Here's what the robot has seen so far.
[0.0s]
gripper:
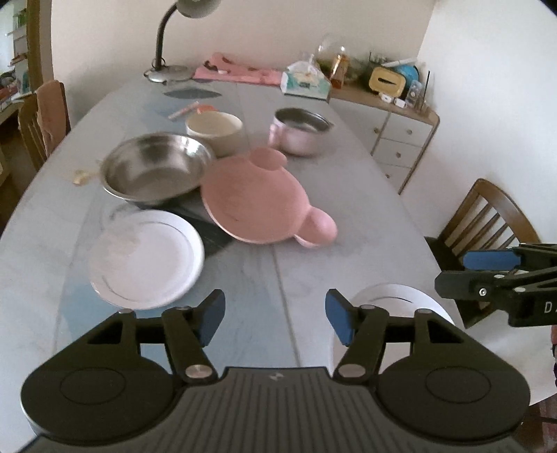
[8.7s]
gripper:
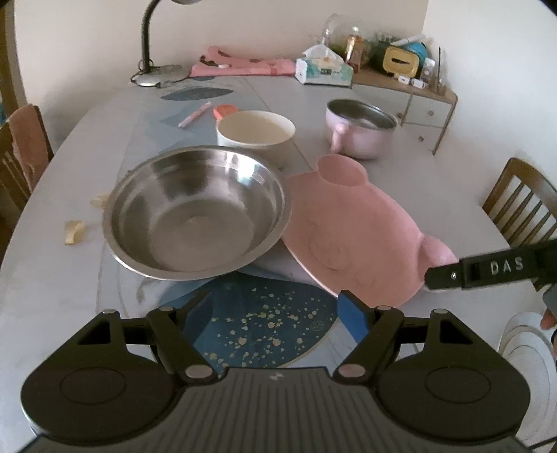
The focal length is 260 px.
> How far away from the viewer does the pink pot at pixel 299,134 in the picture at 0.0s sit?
49.2 centimeters
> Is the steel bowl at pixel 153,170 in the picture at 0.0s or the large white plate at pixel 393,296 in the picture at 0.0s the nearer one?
the large white plate
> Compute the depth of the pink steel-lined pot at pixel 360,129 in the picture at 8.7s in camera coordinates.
36.0 centimeters
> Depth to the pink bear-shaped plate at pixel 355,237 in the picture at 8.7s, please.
29.9 centimeters
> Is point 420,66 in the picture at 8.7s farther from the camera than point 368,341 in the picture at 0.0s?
yes
